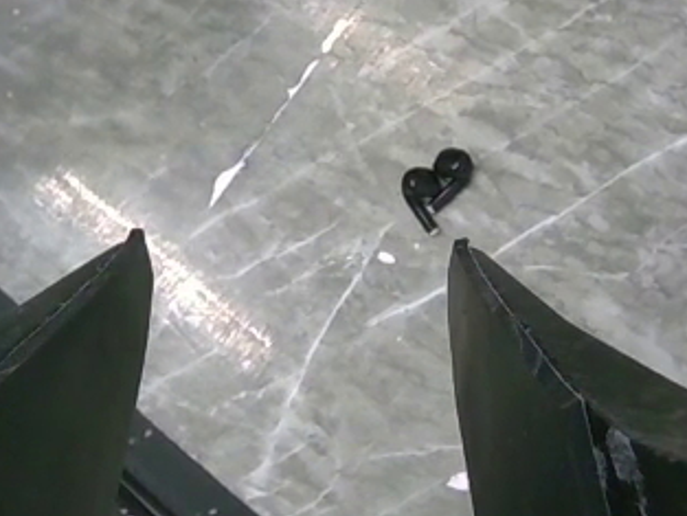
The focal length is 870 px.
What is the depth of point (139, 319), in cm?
14.1
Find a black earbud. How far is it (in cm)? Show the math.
Position in the image: (429, 189)
Endpoints: (414, 214), (454, 151)
Size in the image = sqrt((454 - 414)^2 + (214 - 151)^2) = 75 px
Physical size: about 3.5 cm
Depth = focal length * physical size / size in the image = 870 * 3.5 / 75 = 40.6 cm
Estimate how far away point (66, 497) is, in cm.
10.3
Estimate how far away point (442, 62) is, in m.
0.413
